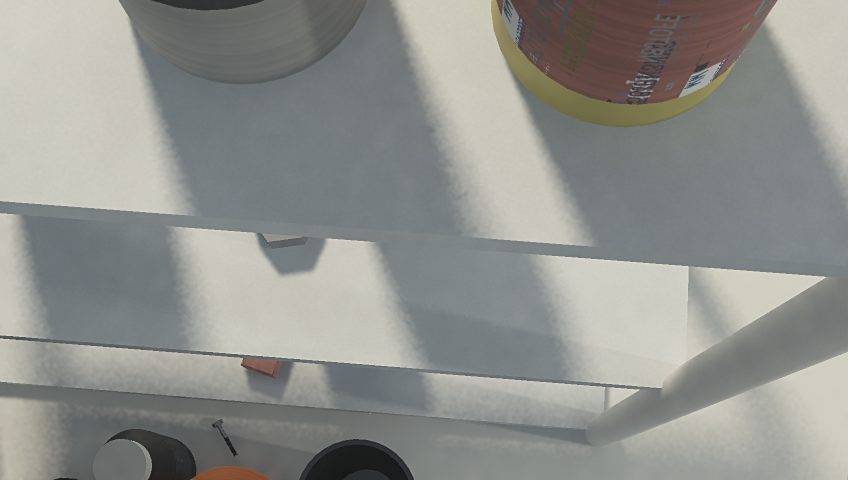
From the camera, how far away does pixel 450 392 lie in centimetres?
73.7

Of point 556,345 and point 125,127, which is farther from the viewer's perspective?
point 556,345

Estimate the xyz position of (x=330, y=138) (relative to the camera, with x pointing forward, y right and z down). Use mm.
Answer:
(259, -21, -23)

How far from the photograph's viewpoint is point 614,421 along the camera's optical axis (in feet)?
2.04

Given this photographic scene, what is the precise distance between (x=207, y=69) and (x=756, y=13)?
11.8 cm

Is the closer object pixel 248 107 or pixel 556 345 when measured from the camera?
pixel 248 107

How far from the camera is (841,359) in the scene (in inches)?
29.59

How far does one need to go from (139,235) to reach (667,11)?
354 millimetres

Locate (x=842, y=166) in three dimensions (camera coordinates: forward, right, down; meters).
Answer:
(0.257, 0.094, -0.017)

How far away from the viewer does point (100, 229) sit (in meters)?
0.51

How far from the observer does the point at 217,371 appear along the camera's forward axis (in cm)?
74.1

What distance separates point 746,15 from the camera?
210 mm

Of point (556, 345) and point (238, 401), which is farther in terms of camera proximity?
point (238, 401)

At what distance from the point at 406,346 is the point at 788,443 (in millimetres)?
354

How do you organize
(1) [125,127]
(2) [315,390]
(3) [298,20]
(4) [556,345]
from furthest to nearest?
(2) [315,390] > (4) [556,345] > (1) [125,127] > (3) [298,20]

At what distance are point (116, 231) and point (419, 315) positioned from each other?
140 millimetres

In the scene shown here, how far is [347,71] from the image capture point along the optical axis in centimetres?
26.3

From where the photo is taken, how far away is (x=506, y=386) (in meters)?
0.74

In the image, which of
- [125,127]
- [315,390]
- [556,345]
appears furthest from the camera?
[315,390]

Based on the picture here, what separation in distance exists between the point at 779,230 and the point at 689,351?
51.5cm

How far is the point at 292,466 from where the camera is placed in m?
0.74

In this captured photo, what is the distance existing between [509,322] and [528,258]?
30 mm

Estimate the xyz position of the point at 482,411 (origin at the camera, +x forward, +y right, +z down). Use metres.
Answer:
(0.734, 0.038, 0.110)
